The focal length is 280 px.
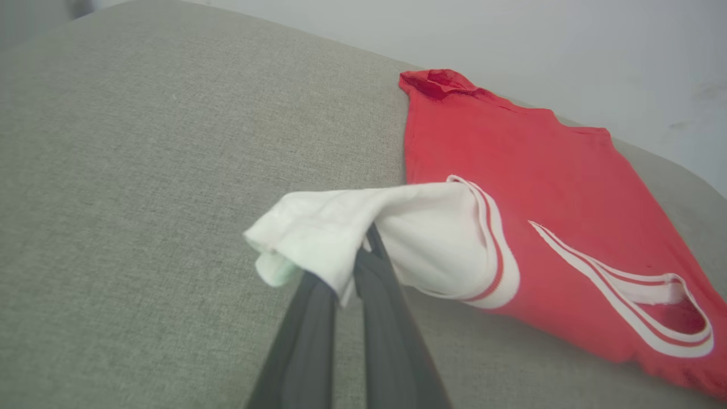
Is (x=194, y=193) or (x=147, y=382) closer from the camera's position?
(x=147, y=382)

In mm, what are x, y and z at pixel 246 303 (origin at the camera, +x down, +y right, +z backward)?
(60, -64, -153)

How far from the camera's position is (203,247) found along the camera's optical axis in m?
0.163

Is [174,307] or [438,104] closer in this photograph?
[174,307]

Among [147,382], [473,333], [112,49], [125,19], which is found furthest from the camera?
[125,19]

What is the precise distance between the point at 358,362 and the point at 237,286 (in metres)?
0.080

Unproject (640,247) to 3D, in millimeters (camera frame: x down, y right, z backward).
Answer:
(51, 273, -258)

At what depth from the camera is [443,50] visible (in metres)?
0.570

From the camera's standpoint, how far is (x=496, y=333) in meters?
0.179

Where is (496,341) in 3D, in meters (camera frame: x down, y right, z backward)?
(0.095, 0.087, -0.176)

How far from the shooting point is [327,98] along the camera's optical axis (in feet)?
0.926

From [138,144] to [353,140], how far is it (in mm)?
162

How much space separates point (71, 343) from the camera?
12.4cm

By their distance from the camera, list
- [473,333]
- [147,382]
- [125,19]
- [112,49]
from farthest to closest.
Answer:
1. [125,19]
2. [112,49]
3. [473,333]
4. [147,382]

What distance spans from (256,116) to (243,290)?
0.492ft

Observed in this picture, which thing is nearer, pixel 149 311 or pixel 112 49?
pixel 149 311

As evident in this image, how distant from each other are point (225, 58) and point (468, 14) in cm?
46.5

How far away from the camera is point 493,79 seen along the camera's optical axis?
0.604 metres

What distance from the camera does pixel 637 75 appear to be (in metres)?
0.564

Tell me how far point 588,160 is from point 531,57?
0.332m

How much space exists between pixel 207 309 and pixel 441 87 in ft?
1.069

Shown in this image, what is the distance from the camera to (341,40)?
57.2 cm

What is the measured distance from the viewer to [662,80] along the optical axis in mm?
564
